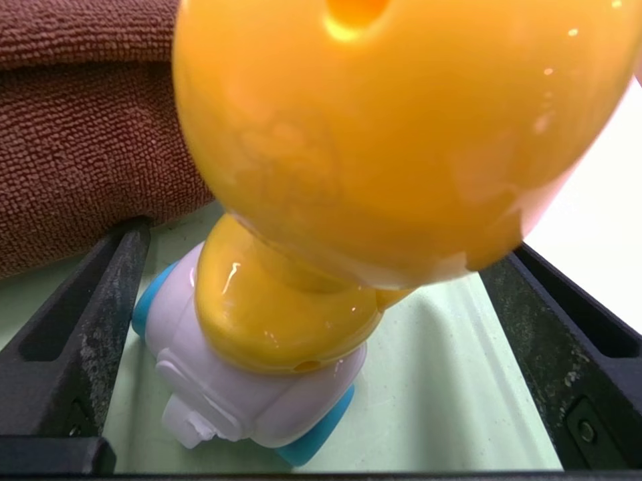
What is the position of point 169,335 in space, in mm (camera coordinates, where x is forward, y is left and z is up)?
(89, 32, -20)

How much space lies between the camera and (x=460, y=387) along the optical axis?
0.441 feet

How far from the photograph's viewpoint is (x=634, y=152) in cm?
21.8

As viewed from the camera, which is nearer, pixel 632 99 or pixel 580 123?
pixel 580 123

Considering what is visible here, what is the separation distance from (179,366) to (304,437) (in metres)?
0.032

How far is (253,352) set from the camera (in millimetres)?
80

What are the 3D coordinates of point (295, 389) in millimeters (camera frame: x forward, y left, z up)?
(88, 5, -31)

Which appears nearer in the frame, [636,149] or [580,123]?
[580,123]

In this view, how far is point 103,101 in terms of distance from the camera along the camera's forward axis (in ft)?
0.296

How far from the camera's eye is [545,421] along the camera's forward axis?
0.306 feet

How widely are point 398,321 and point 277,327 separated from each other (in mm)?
70

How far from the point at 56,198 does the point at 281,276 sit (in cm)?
5.4

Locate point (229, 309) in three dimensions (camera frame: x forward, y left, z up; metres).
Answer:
(0.080, 0.017, -0.013)

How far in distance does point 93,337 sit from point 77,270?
0.021 metres

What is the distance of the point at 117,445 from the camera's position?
4.10 inches

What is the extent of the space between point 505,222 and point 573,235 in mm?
152

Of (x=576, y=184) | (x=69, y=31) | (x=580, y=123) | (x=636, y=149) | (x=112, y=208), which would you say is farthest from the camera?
(x=636, y=149)

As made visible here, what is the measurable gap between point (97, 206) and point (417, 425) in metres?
0.105

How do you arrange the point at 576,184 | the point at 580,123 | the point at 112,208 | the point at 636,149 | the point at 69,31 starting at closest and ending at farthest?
the point at 580,123
the point at 69,31
the point at 112,208
the point at 576,184
the point at 636,149

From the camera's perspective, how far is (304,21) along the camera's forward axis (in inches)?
1.65

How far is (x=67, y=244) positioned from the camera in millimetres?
101

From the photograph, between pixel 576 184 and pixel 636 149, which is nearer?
pixel 576 184

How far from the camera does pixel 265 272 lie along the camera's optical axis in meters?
0.080
